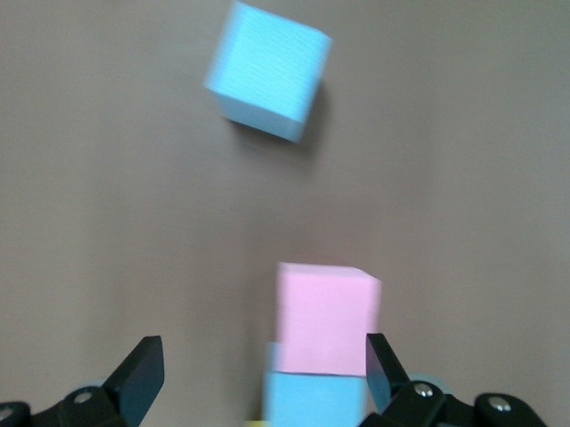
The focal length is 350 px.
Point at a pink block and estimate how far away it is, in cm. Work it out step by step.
Location: (329, 302)
Endpoints: (278, 317), (376, 322)
Size in pixels = sqrt((376 - 278)**2 + (322 - 317)**2) = 98 px
True size ~ 6.0 cm
Distance = focal length * true size / size in pixels = 350 * 6.0 / 98 = 21.4 cm
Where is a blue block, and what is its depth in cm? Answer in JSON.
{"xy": [265, 70], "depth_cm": 21.4}
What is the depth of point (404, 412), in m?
0.093
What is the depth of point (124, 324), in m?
0.270
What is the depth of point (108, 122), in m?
0.273
